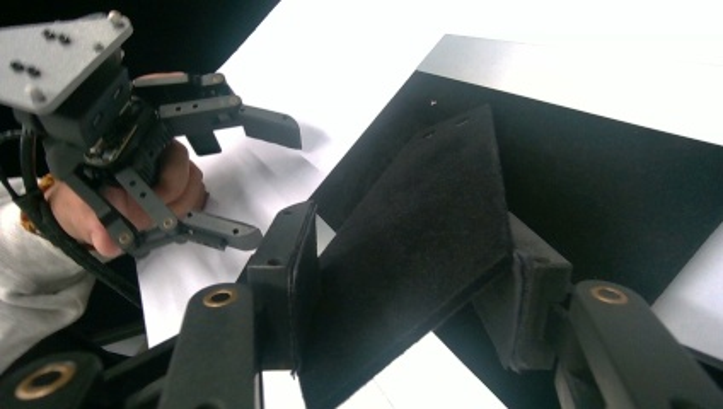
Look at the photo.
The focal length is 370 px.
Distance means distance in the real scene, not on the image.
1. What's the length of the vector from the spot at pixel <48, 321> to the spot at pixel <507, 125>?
37.8 cm
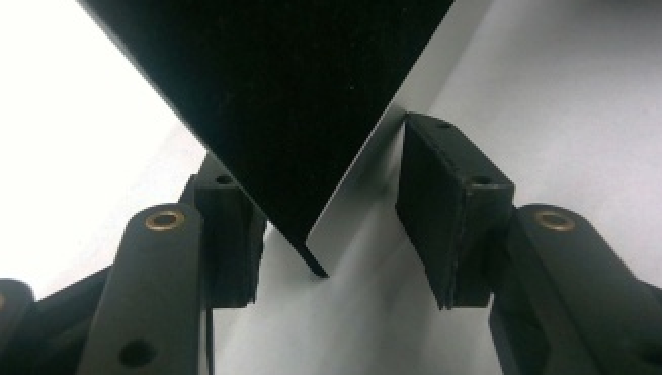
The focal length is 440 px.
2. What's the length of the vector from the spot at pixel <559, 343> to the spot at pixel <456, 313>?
4.2 cm
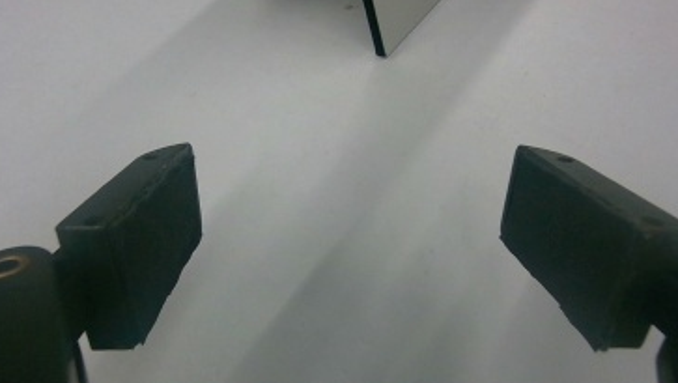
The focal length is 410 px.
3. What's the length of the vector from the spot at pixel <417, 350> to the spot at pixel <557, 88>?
11.6 cm
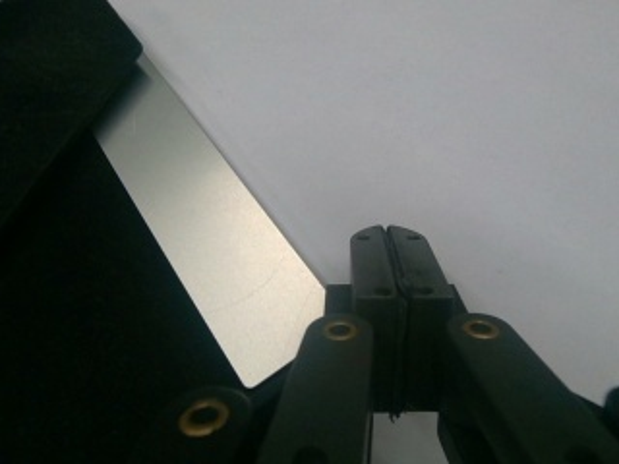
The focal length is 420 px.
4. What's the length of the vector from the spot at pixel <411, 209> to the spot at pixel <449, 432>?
7.2 cm
